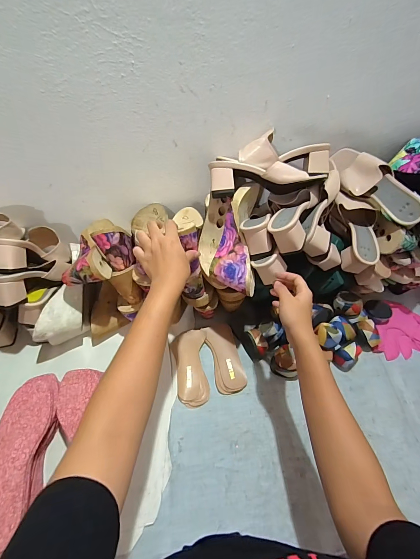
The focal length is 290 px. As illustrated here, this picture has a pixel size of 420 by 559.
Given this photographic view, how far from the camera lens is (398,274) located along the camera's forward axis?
0.68 meters

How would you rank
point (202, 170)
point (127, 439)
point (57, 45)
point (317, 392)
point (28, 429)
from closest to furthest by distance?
point (127, 439) < point (317, 392) < point (57, 45) < point (28, 429) < point (202, 170)

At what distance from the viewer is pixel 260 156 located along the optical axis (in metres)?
0.56

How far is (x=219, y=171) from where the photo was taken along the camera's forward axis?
0.56m

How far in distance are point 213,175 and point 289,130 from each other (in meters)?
0.19

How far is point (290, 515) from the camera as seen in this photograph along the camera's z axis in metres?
0.48

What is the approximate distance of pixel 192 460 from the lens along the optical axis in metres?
0.53

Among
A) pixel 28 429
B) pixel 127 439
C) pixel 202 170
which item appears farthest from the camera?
pixel 202 170

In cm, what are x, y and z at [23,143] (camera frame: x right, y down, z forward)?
(-35.9, -26.3, 55.0)

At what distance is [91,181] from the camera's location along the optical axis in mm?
625

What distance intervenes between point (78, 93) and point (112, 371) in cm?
46.9

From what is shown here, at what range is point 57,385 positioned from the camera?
54.8 centimetres

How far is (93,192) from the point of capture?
0.65 m

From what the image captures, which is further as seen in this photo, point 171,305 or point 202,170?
point 202,170

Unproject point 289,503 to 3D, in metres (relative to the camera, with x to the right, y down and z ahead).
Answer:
(0.138, 0.389, 0.494)

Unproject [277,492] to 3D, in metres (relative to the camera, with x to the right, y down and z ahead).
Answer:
(0.118, 0.376, 0.502)

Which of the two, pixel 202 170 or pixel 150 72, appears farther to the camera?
pixel 202 170

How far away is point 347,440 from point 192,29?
2.048 feet

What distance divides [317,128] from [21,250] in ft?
2.17

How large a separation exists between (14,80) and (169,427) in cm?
66.5

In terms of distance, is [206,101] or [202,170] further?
[202,170]

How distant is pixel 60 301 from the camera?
23.67 inches

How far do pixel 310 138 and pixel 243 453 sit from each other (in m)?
0.66
